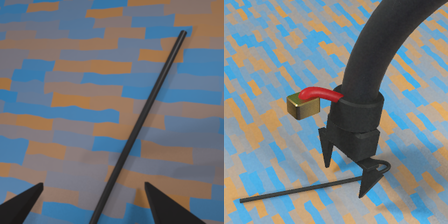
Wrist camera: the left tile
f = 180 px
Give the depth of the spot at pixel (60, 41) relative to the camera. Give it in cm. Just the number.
20.3

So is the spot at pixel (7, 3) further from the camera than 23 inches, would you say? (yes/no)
no

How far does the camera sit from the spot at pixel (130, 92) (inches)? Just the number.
6.7

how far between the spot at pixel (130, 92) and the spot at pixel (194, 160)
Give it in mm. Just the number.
82

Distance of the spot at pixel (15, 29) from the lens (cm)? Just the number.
22.2

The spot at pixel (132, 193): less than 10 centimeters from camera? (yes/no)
no

